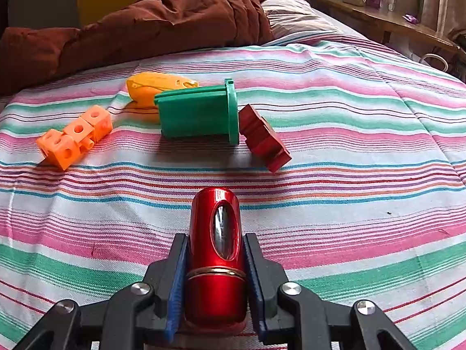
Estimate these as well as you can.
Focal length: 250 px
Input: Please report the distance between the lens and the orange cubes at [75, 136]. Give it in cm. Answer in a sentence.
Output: The orange cubes at [75, 136] has a depth from the camera of 17 centimeters.
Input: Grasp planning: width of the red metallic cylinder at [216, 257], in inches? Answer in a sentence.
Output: The true width of the red metallic cylinder at [216, 257] is 1 inch.
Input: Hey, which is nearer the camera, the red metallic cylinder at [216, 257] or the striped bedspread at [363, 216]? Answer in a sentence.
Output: Looking at the red metallic cylinder at [216, 257] and the striped bedspread at [363, 216], the camera sits closer to the red metallic cylinder.
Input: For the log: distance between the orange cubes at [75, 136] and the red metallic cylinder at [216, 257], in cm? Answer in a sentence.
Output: The segment joining the orange cubes at [75, 136] and the red metallic cylinder at [216, 257] has a length of 14 centimeters.
